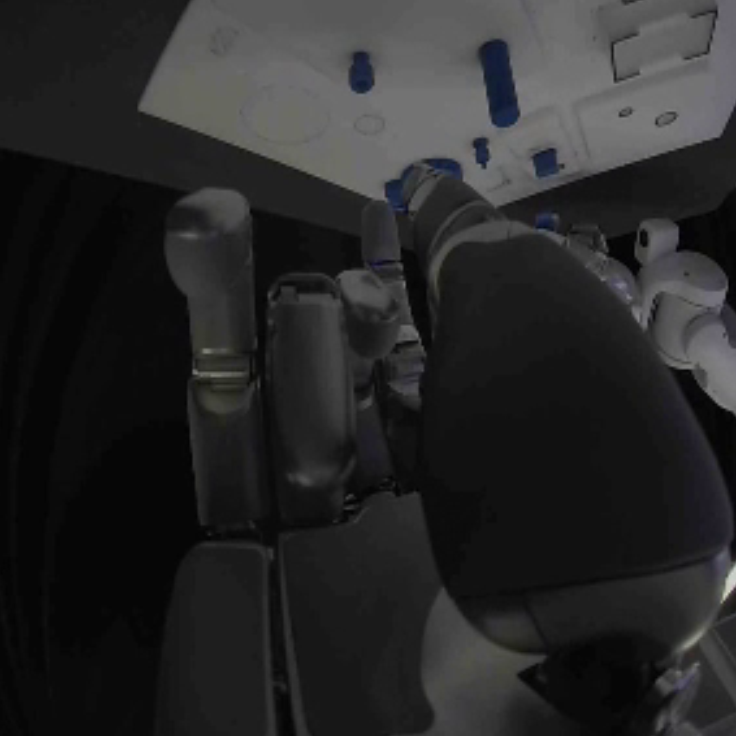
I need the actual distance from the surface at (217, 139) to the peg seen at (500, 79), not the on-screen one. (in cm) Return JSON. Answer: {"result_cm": 20.7}
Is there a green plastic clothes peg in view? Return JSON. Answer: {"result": false}
